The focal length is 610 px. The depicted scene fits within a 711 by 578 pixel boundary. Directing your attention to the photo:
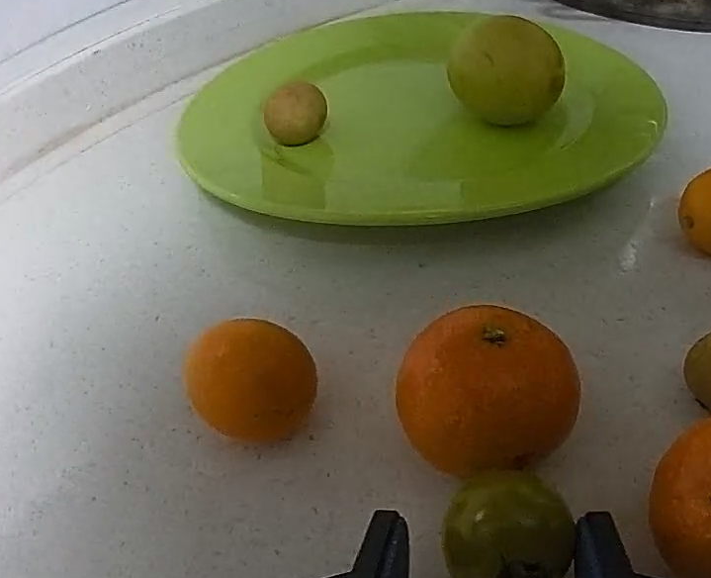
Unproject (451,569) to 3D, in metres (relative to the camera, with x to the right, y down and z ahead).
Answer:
(0.017, 0.054, 0.108)

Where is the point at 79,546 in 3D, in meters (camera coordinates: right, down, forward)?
(-0.078, 0.064, 0.141)

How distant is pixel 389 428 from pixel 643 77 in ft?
0.71

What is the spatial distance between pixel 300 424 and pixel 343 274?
0.06m

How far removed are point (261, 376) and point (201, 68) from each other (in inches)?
11.66

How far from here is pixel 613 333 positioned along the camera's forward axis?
168mm

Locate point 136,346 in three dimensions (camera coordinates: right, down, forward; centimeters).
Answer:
(-7.4, 1.7, 19.3)

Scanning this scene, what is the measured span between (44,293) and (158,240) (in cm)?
5.3

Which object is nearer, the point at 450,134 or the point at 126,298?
the point at 126,298

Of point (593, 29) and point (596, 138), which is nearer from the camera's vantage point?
point (596, 138)

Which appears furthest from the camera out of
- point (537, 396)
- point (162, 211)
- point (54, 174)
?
point (54, 174)

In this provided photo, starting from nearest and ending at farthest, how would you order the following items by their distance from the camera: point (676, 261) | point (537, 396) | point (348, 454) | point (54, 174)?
point (537, 396)
point (348, 454)
point (676, 261)
point (54, 174)

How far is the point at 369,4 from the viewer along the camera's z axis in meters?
0.43

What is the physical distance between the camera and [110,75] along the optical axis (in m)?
0.34

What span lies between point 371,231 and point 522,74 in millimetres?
90

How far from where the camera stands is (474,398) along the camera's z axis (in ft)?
0.40

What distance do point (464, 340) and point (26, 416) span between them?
0.15 metres

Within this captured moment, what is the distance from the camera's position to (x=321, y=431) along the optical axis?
15.7 cm

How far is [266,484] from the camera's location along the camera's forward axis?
14.8 cm

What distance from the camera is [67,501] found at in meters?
0.15

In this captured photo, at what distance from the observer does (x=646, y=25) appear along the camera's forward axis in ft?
1.26

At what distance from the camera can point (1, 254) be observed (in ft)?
0.84
